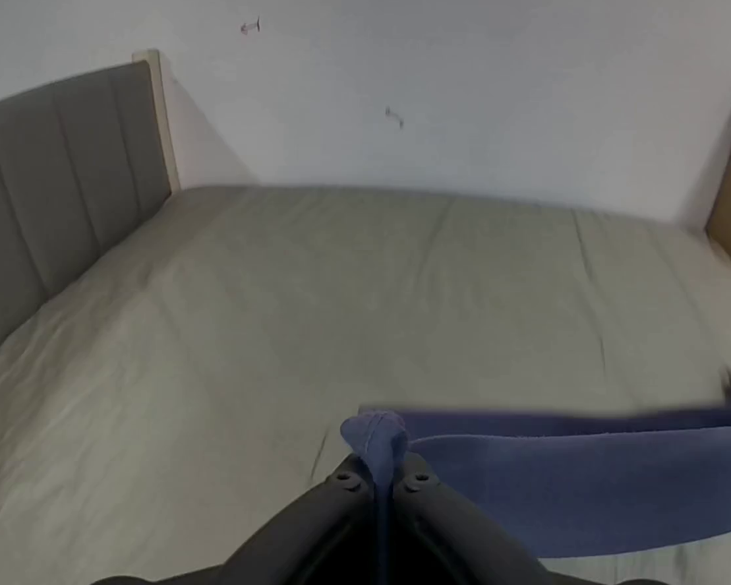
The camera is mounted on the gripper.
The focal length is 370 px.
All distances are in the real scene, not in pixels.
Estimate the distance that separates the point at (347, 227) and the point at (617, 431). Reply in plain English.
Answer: About 21.4 inches apart.
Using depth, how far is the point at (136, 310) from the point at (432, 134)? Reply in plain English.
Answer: Just about 27.1 inches.
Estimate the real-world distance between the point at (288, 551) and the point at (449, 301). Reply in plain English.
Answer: It's about 17.9 inches.
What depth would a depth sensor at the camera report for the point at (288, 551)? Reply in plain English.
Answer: 2.5 inches, roughly.
